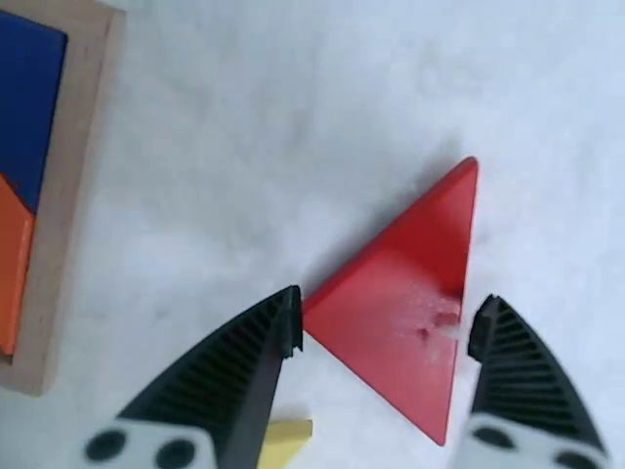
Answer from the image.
Input: Roughly how far is the red triangle at 405,292 from point 323,390 in the actual scene? Answer in a sentence.
Output: distance from the red triangle at 405,292 to point 323,390 is roughly 4.6 cm
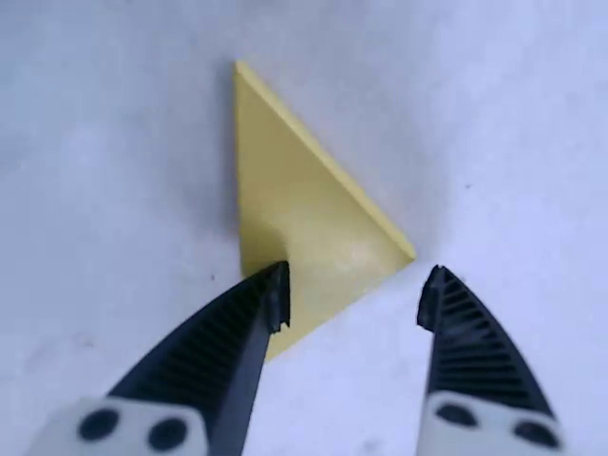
Input: Roughly how far is point 221,310 from the yellow triangle at 298,229 in the actual scene? Answer in a sentence.
Output: distance from point 221,310 to the yellow triangle at 298,229 is roughly 3.4 cm
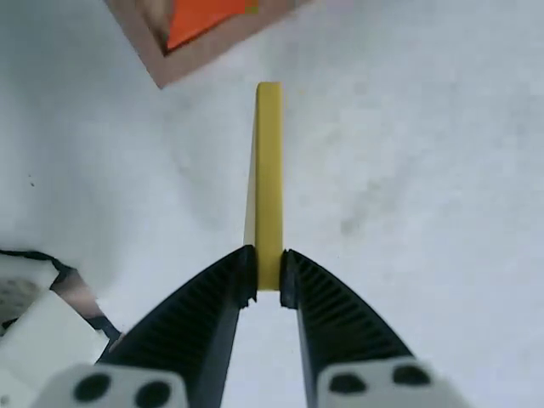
Input: Roughly how far is point 529,67 from the yellow triangle at 269,178 in the actual scene? Answer in a sentence.
Output: distance from point 529,67 to the yellow triangle at 269,178 is roughly 11.7 cm
